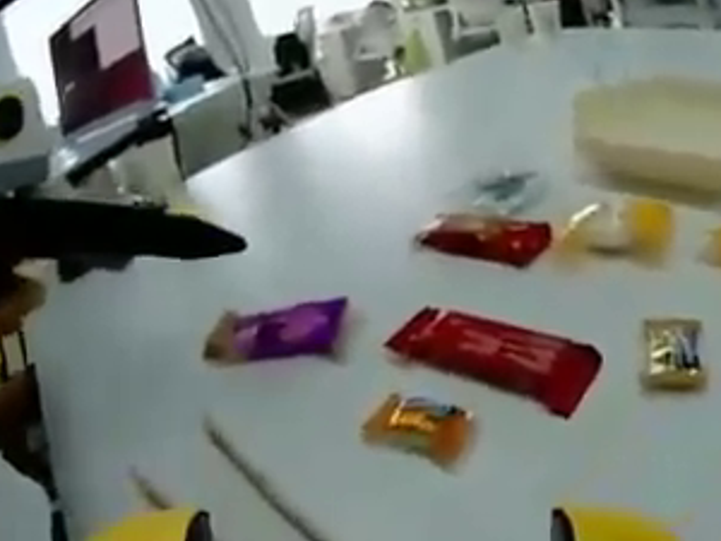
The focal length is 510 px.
**Question:** 4.4 cm: is the small red packet at pixel (529,364) wider than that? (Y/N)
**Answer:** N

**Question:** depth of the purple packet at pixel (301,330)
Tell me briefly.
**Answer:** Close to 26.5 cm.

**Question:** What's the range from the camera to the small red packet at pixel (529,364)? Tell me briefly.
**Answer:** Approximately 20.0 cm.

